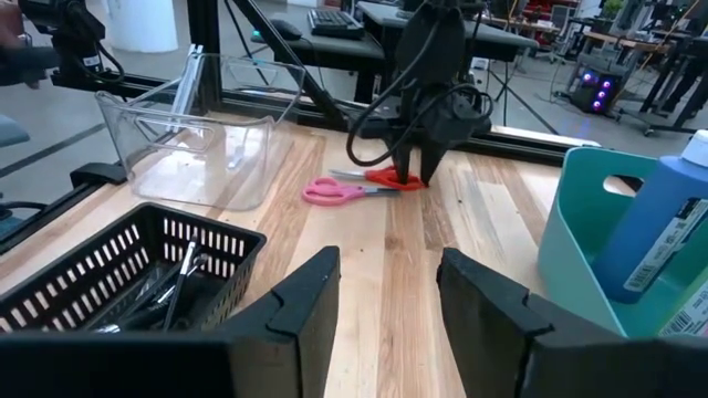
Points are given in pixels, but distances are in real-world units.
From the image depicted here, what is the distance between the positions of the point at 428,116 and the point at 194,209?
0.890 feet

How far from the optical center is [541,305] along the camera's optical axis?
0.222 feet

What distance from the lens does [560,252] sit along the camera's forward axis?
0.314 m

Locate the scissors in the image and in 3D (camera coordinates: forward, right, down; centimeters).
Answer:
[365,185], at (48.0, 1.5, -2.1)

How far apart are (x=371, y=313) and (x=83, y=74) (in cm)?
65.3

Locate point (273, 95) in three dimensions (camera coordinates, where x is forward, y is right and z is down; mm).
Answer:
(616, -139, -181)

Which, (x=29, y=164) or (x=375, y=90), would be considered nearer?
(x=375, y=90)

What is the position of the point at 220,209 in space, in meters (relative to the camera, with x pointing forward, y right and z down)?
(0.388, -0.145, 0.010)

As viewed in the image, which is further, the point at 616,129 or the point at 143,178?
the point at 616,129

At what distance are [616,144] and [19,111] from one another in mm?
4913

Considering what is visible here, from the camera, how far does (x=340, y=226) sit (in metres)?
0.393

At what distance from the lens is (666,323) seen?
282 millimetres

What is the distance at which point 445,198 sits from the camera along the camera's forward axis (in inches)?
18.76

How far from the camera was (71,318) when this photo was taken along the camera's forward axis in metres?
0.240

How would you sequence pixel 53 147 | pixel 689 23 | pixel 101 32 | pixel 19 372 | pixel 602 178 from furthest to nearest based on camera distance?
pixel 689 23 > pixel 53 147 > pixel 101 32 > pixel 602 178 > pixel 19 372

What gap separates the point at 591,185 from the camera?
1.199 feet

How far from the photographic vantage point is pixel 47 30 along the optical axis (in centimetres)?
57.2
